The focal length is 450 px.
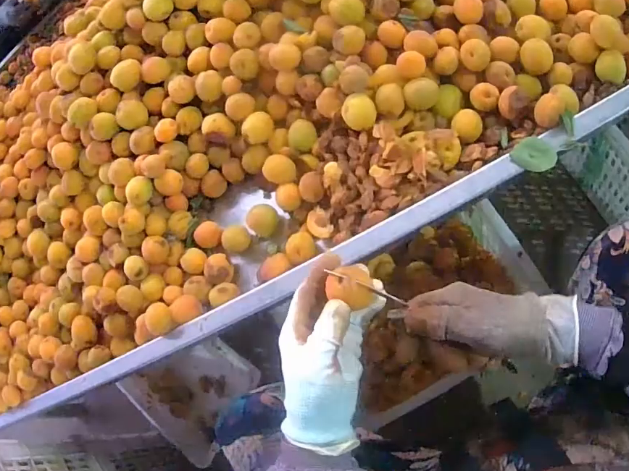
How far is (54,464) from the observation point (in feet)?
2.11

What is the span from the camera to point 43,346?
0.60 meters

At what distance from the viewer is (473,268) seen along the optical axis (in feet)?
2.36

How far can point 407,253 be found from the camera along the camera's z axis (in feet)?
2.58

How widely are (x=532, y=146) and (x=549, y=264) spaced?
1.566 feet

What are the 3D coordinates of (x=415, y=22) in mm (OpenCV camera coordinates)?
(129, -270, 509)

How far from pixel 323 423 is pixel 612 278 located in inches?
12.09

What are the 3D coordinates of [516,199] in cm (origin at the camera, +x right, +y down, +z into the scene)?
(41.8, -7.4, 85.5)

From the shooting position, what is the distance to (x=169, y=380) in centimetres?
99.5

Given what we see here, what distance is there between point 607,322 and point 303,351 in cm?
25.1

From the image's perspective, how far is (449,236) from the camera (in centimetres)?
76.8

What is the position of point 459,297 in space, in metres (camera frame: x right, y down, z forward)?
(0.118, 0.051, 0.347)

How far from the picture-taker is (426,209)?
447 millimetres

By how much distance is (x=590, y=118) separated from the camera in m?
0.41

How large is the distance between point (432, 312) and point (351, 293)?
0.07m

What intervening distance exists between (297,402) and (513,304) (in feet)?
0.62

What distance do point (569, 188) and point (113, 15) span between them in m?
0.93

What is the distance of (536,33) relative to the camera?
446mm
